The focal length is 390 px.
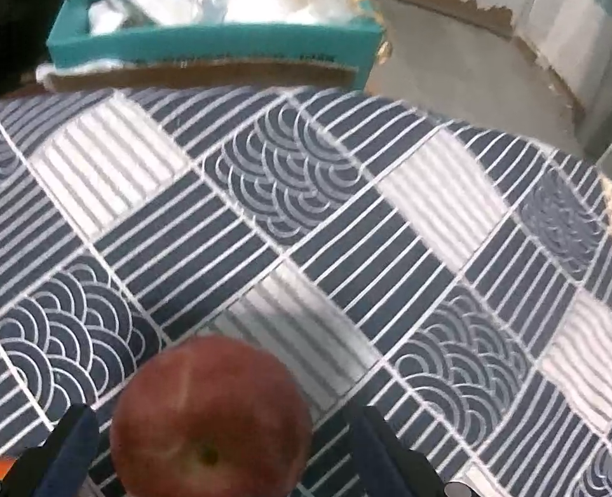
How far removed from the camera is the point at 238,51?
14.35 inches

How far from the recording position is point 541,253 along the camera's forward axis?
239 millimetres

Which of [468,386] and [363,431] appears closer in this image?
[363,431]

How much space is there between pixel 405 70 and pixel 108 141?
1024mm

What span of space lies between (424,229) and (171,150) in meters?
0.153

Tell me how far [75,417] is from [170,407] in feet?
0.098

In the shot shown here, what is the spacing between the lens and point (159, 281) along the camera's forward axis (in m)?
0.188

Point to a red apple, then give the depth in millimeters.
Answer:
(208, 432), 105 millimeters

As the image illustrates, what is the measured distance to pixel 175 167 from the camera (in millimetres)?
212

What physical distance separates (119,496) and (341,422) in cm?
11.0

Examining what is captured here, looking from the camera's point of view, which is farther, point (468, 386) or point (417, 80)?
point (417, 80)

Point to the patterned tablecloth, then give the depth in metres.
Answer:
(304, 255), 0.209 metres

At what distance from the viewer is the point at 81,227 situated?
0.625ft

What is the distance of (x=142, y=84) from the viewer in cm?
36.9

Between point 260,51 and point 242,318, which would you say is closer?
point 242,318

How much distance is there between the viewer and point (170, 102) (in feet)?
0.710

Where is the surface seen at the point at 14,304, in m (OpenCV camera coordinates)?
(-0.150, 0.025, 0.162)

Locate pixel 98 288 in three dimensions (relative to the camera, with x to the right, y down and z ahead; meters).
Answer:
(-0.105, 0.019, 0.179)

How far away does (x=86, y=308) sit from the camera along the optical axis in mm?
172
